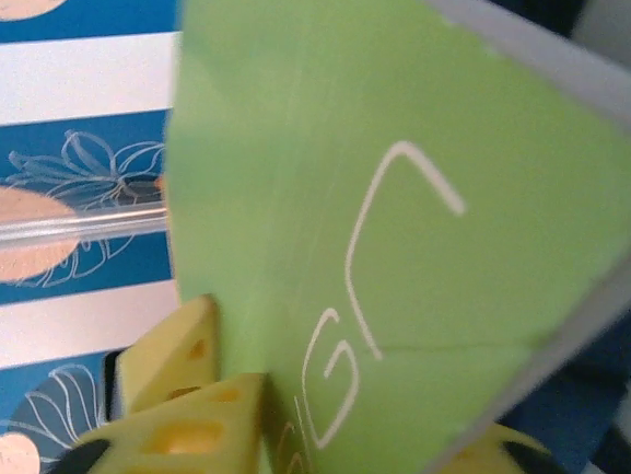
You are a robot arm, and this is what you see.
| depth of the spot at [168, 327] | 125 millimeters |
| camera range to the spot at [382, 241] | 60 millimeters |
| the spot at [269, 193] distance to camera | 96 millimeters |
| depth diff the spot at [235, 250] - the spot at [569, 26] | -79 millimeters |
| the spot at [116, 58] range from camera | 482 millimeters |
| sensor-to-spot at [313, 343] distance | 76 millimeters |
